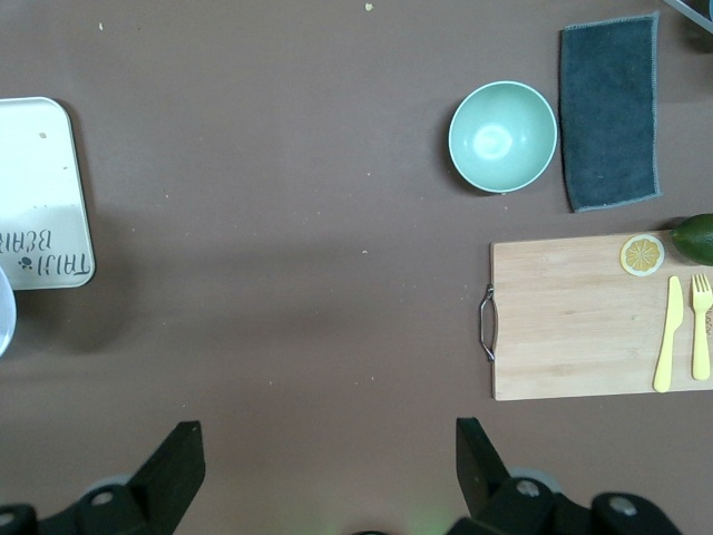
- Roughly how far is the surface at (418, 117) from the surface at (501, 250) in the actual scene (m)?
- About 0.215 m, straight-line.
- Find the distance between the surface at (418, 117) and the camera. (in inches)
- Approximately 22.9 in.
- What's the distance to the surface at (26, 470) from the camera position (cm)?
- The surface at (26, 470) sits about 70.6 cm away.
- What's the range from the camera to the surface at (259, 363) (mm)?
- The camera is 654 mm from the surface at (259, 363).
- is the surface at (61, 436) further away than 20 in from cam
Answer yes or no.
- Yes
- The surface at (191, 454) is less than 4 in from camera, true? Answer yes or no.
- No
